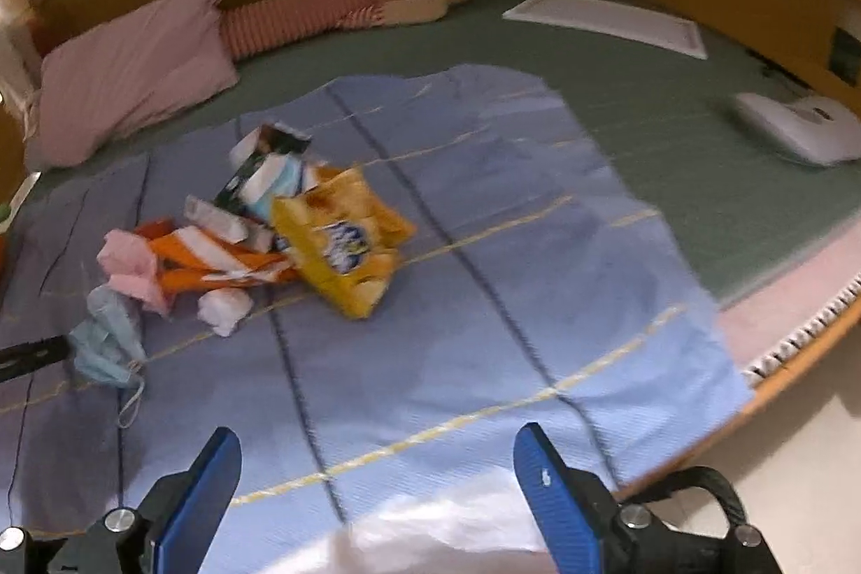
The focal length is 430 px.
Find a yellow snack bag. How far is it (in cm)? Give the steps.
Pixel: (342, 235)
Edge pixels: (302, 193), (388, 282)
Size in pixels = sqrt((388 - 302)^2 + (282 - 193)^2) = 124 px
True size: about 9.4 cm
Depth = focal length * true size / size in pixels = 430 * 9.4 / 124 = 32.6 cm
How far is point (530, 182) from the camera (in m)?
0.396
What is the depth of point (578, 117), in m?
0.474
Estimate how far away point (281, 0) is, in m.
0.861
